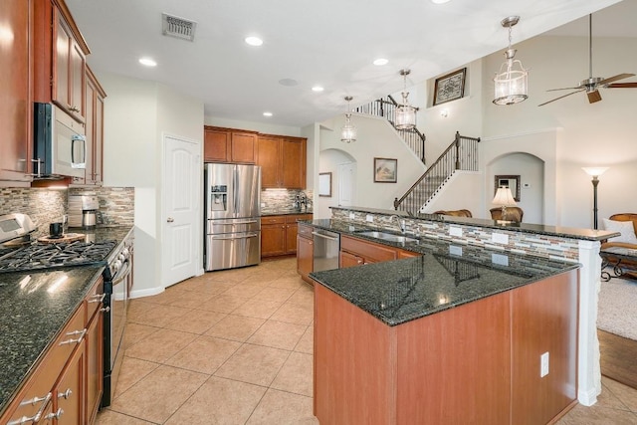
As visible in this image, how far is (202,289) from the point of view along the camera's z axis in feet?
14.2

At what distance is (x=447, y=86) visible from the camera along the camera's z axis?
9.09 metres

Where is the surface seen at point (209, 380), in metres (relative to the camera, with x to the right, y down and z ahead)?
(-0.80, 1.24, 2.29)

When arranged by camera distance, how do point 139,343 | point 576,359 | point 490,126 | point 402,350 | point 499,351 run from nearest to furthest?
point 402,350 → point 499,351 → point 576,359 → point 139,343 → point 490,126

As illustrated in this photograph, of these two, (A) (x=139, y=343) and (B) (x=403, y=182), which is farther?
(B) (x=403, y=182)

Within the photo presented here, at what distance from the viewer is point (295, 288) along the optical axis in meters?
4.41

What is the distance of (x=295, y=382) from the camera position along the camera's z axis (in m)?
2.27

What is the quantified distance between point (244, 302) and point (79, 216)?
2.13 m

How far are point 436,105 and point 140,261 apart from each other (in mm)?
8795

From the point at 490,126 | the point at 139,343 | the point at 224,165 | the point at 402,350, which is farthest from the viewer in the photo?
the point at 490,126

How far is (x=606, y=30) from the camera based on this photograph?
5.93m

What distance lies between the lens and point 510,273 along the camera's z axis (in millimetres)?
1831

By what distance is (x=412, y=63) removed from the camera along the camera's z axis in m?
3.26

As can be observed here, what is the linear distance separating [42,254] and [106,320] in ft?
2.14

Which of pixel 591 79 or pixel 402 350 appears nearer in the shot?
pixel 402 350

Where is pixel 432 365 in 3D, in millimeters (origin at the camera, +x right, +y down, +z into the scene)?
(473, 636, 1291)

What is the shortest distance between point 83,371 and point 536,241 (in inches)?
109

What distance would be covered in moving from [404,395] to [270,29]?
2780mm

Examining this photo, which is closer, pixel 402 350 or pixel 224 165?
pixel 402 350

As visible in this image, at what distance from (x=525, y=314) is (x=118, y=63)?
431 cm

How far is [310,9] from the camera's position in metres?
2.33

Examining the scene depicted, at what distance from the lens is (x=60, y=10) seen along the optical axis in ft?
5.92

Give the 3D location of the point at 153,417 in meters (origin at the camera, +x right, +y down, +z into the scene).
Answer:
(-1.01, 1.26, 1.92)
